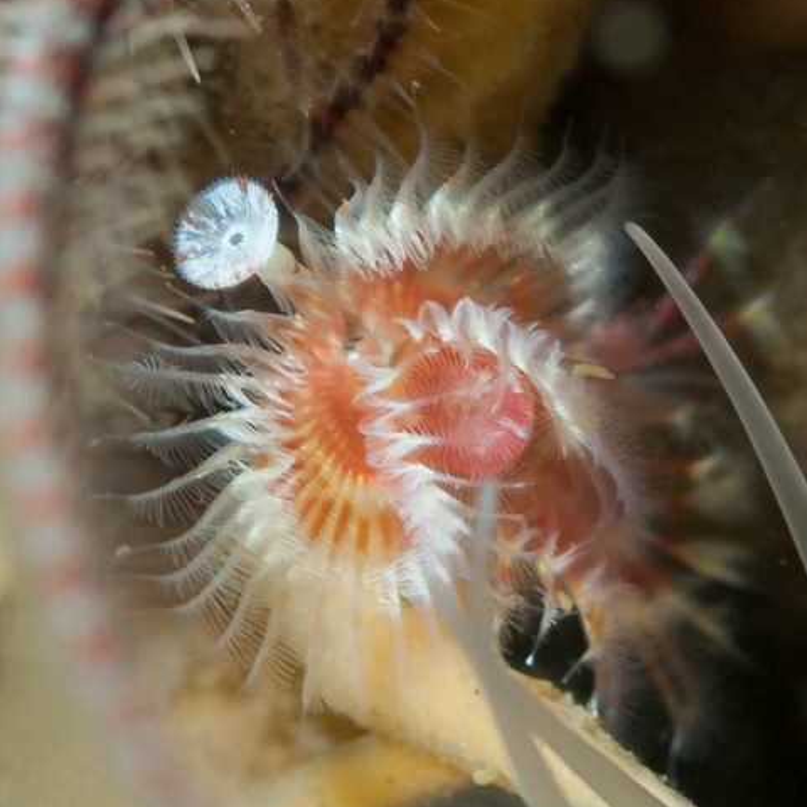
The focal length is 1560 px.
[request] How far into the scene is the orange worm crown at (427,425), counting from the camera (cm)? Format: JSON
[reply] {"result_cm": 5}
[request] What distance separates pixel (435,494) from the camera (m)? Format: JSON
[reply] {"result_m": 0.05}
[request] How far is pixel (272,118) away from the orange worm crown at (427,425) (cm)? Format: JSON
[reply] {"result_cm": 1}
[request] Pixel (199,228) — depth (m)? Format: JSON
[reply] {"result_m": 0.05}
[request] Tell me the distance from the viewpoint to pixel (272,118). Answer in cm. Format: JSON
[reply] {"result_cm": 5}
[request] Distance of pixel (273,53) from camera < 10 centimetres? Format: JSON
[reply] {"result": true}
